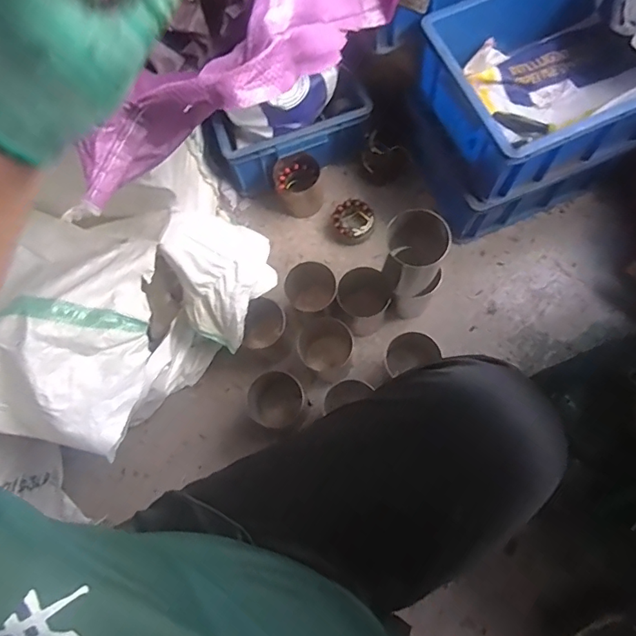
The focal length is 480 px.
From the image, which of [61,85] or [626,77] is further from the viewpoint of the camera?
[626,77]

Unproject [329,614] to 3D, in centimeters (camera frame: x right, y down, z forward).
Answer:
(0.8, 22.2, 35.8)

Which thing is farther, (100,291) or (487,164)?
(487,164)

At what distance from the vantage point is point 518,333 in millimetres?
914

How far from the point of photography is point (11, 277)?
0.633 meters

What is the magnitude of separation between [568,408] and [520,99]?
56.2 centimetres

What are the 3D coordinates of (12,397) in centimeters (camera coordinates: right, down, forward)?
(-38.9, 10.1, 60.6)

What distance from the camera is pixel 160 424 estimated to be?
895 millimetres

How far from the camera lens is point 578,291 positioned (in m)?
0.921

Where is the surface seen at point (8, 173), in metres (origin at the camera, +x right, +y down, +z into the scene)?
(-0.176, -0.082, 0.271)

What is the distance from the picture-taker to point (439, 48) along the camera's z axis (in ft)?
2.486

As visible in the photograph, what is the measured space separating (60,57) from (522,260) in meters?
0.895

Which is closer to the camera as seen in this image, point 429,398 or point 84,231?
point 429,398

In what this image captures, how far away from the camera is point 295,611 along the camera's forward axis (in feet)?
1.170

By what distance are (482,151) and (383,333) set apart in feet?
1.186

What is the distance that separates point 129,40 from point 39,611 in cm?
26.0

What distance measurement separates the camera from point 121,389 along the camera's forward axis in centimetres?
63.6

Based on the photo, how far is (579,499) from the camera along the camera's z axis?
795 mm

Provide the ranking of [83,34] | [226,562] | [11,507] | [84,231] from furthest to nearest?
[84,231]
[226,562]
[11,507]
[83,34]

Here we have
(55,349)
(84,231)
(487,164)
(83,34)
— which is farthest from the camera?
(487,164)

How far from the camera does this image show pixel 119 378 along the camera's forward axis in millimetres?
634

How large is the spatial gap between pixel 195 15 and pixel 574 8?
0.723 m

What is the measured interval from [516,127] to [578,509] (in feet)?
2.159
